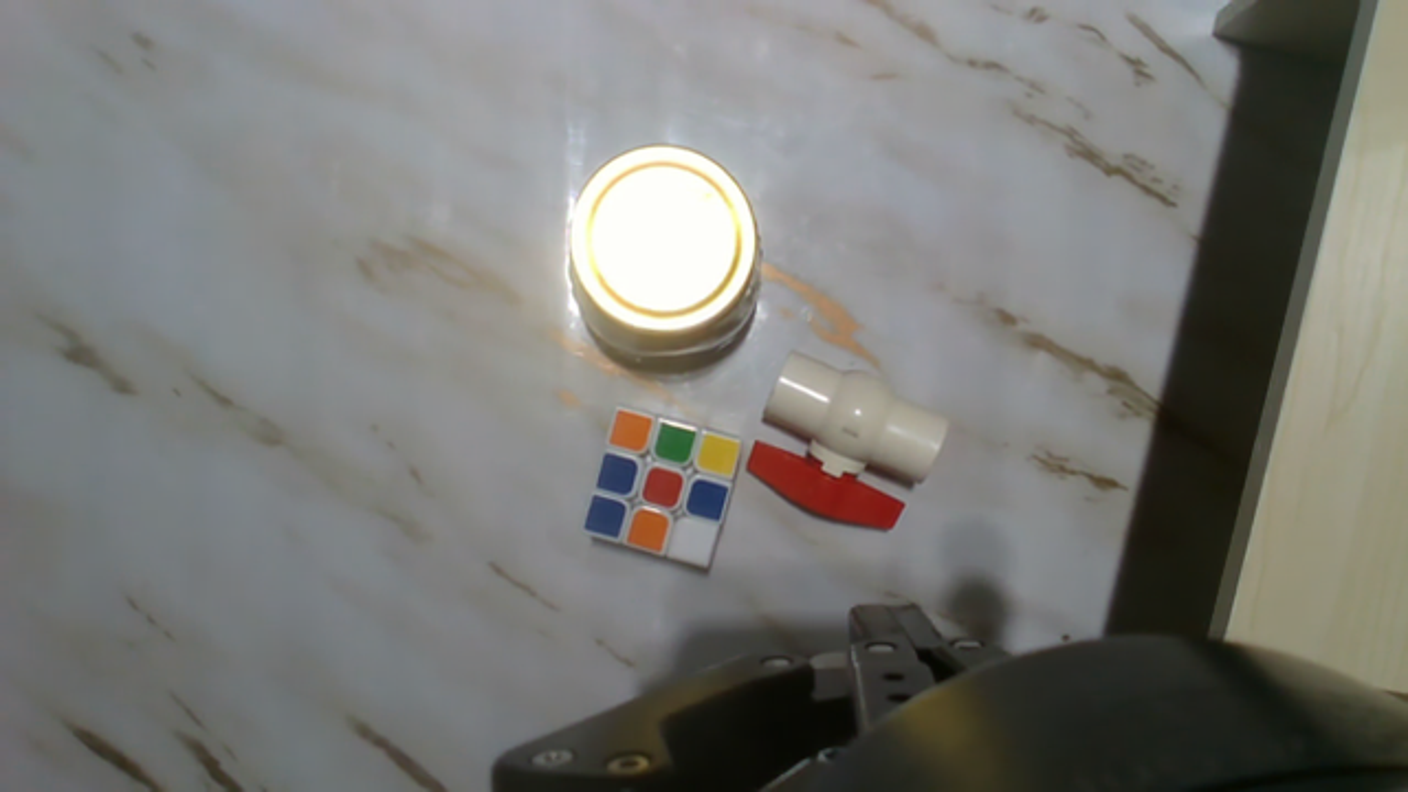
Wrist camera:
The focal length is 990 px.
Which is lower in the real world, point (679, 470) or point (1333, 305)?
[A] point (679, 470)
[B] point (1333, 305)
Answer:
A
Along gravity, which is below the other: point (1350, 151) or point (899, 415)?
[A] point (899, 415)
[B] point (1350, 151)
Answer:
A
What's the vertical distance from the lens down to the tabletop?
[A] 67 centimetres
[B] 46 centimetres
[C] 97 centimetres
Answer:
B
